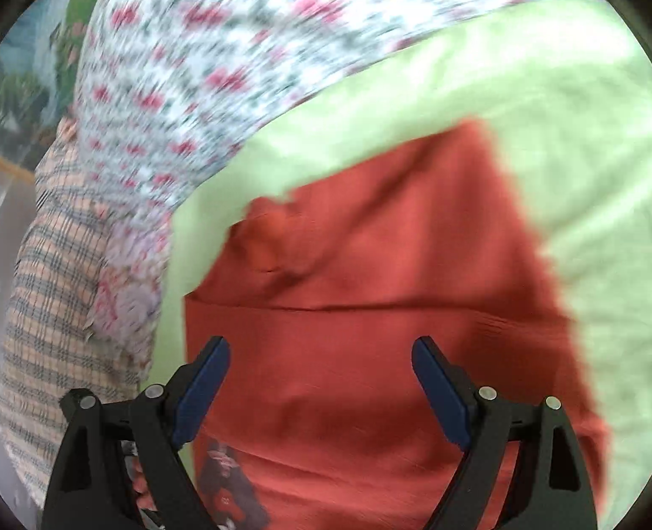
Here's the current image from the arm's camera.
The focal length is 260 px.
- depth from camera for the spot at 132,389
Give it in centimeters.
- 51.2 cm
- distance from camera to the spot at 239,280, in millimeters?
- 276 mm
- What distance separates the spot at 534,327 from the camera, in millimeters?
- 97 mm
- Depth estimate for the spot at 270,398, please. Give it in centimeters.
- 20.9 cm
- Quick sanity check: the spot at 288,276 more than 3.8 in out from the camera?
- Yes
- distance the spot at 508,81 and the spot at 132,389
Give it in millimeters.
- 915 mm
